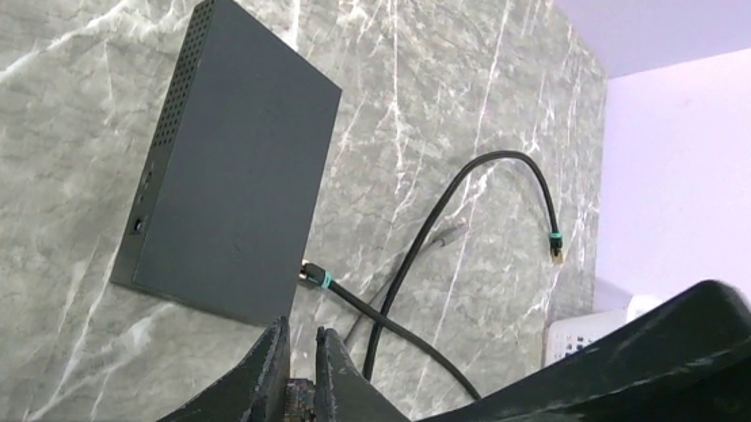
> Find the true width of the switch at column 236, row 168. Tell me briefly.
The switch at column 236, row 168 is roughly 0.102 m across.
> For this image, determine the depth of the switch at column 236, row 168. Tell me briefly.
The depth of the switch at column 236, row 168 is 0.283 m.
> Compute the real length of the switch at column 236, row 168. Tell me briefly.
Tip to tip, the switch at column 236, row 168 measures about 0.159 m.
